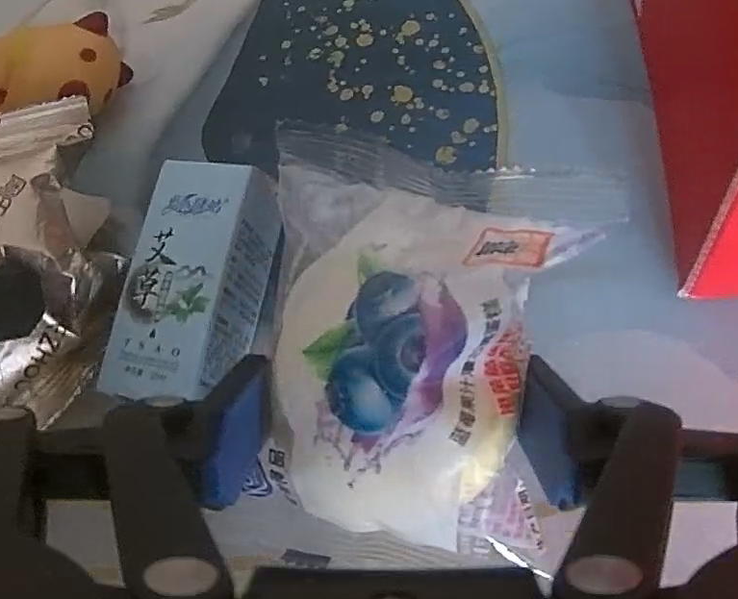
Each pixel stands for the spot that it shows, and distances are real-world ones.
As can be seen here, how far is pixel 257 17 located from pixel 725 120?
0.18 meters

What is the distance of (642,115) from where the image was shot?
0.630 ft

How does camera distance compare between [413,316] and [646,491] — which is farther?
[413,316]

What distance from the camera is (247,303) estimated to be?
18.3cm

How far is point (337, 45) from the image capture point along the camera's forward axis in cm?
22.7

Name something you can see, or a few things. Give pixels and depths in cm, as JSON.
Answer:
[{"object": "blueberry bun pack", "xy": [411, 354], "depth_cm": 11.6}, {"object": "pale blue tea box", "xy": [190, 296], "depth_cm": 17.0}, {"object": "open red box", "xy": [699, 8], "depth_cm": 12.4}]

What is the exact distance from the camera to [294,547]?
165 mm

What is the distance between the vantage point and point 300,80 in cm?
22.5

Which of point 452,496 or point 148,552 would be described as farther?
point 452,496

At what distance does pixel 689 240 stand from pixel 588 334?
0.117 ft

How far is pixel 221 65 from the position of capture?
0.776ft

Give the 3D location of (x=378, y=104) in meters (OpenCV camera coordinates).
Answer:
(0.003, -0.060, 0.215)

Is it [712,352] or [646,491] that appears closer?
[646,491]

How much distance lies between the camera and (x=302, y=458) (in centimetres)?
11.9

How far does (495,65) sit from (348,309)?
12.1cm

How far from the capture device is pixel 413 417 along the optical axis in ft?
0.38

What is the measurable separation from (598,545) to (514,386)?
0.05m

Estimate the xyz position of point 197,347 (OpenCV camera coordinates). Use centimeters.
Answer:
(-4.0, 1.2, 16.4)
